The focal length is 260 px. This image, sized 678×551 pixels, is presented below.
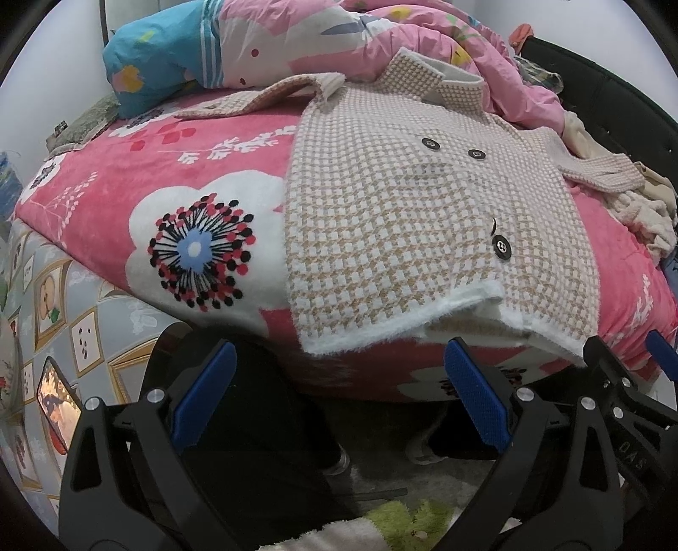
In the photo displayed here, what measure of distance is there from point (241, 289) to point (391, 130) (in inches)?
11.71

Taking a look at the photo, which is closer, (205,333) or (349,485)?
(205,333)

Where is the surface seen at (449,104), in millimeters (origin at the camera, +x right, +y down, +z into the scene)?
(251, -386, 475)

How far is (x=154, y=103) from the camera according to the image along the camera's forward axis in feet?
1.64

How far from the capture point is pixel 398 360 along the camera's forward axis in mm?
301

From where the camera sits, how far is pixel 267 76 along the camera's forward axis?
1.584 ft

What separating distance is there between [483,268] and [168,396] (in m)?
0.24

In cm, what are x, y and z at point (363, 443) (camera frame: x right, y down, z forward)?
(6.6, 49.4, 64.2)

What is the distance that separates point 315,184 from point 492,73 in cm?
61.1

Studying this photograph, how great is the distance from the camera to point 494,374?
2.97 inches

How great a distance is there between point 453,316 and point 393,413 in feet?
2.00

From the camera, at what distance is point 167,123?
16.19 inches

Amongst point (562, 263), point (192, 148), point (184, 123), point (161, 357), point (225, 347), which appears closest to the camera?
point (225, 347)

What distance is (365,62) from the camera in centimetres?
44.2

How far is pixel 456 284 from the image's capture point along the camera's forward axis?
0.22 m

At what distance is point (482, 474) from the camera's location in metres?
0.57

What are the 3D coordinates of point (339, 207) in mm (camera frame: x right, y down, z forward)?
(-1, -67, 262)

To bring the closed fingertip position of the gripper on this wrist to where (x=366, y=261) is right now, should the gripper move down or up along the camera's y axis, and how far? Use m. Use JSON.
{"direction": "up", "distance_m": 0.045}

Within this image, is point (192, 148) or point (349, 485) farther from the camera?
point (349, 485)

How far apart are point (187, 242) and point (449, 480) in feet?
2.95

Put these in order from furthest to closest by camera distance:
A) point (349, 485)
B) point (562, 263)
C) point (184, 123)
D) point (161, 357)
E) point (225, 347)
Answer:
point (349, 485), point (184, 123), point (562, 263), point (161, 357), point (225, 347)

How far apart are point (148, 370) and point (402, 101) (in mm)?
619

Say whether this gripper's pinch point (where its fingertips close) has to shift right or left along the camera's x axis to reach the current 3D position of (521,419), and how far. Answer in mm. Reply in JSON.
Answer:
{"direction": "right", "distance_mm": 51}

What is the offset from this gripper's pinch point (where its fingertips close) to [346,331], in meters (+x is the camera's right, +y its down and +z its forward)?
(0.006, 0.018, 0.099)

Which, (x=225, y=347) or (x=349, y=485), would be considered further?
(x=349, y=485)

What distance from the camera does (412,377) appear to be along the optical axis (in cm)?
36.1

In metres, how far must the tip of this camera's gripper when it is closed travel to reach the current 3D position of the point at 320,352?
0.11
